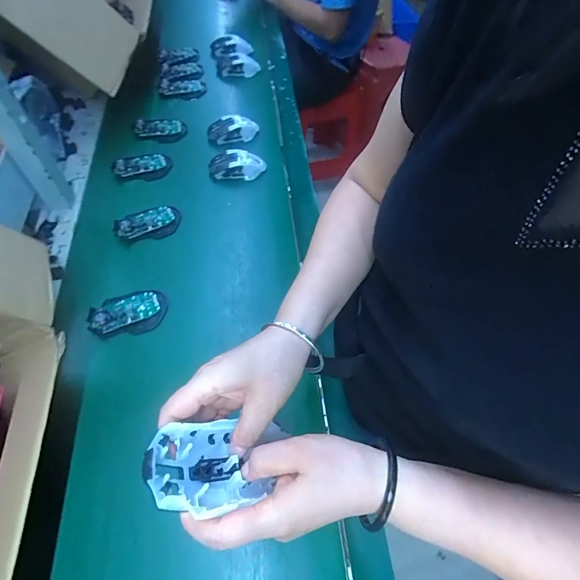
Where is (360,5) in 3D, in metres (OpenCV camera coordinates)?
(0.231, -0.931, 1.156)

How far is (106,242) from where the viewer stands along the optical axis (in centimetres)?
63.9

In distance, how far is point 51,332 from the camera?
41.5 centimetres

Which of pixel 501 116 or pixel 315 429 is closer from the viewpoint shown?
pixel 501 116

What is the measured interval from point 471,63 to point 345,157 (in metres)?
1.574

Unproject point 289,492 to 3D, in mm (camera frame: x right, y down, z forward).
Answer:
(0, 132, 232)

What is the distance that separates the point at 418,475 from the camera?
24.5cm

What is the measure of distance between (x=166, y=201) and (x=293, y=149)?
307 mm

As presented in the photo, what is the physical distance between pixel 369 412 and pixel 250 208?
46.4 centimetres

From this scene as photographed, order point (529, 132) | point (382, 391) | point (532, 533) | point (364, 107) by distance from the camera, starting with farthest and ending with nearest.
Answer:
1. point (364, 107)
2. point (382, 391)
3. point (532, 533)
4. point (529, 132)

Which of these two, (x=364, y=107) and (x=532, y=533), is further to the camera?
(x=364, y=107)

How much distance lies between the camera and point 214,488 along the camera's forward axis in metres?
0.263

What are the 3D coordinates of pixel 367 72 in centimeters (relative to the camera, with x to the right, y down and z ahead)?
(32.1, -90.2, 146.8)

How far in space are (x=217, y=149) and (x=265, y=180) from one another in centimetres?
12.9

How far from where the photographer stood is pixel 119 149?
753mm

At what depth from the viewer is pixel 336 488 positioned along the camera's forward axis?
0.233 meters

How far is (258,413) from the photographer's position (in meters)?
0.264

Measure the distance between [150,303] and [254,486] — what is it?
38.1 centimetres

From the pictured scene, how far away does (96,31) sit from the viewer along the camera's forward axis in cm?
79.1

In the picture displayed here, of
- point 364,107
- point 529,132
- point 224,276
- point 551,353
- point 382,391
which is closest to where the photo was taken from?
point 529,132

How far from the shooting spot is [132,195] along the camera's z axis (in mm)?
704

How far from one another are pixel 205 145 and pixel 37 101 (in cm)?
31.6

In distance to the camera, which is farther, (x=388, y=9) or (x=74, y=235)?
(x=388, y=9)
